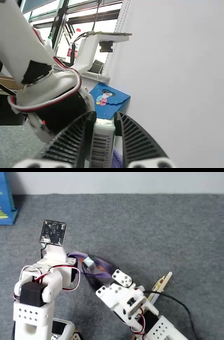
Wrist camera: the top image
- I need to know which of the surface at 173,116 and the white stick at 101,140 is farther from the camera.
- The surface at 173,116.
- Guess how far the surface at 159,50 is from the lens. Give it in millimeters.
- 565 millimeters.
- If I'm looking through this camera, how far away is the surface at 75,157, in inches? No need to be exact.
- 3 inches.
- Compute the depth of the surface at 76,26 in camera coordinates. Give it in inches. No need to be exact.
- 55 inches.
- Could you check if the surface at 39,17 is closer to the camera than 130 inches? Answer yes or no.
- Yes.
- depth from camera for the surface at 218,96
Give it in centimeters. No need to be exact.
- 42 centimeters.
